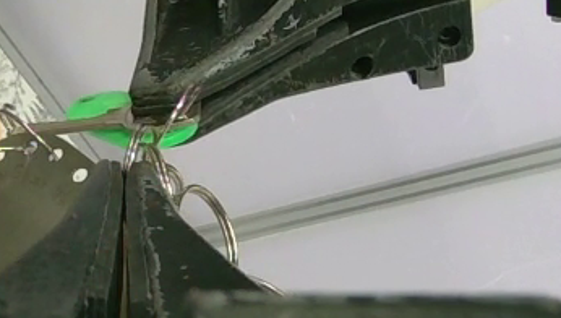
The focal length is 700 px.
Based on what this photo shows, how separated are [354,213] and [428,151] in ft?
0.502

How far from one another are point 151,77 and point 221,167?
0.973 meters

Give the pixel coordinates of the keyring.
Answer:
(167, 180)

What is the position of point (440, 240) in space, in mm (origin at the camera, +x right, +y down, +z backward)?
(220, 114, -1097)

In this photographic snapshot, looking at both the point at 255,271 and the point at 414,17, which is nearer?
the point at 414,17

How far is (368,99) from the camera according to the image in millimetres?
1060

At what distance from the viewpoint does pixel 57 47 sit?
98.0 centimetres

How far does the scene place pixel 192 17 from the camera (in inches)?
8.68

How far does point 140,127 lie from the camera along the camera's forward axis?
0.571 feet

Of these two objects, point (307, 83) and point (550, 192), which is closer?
point (307, 83)

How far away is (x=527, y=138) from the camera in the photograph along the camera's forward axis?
111.4 centimetres

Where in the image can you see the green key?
(96, 107)

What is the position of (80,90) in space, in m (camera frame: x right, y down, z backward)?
(-0.305, -0.104, -1.035)

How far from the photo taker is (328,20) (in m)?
0.219

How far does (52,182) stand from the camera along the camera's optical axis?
16.4 cm

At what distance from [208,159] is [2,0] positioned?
41.4 cm

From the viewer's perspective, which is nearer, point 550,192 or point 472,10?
point 472,10

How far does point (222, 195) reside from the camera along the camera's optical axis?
1.198m

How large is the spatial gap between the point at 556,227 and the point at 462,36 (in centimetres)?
87.0
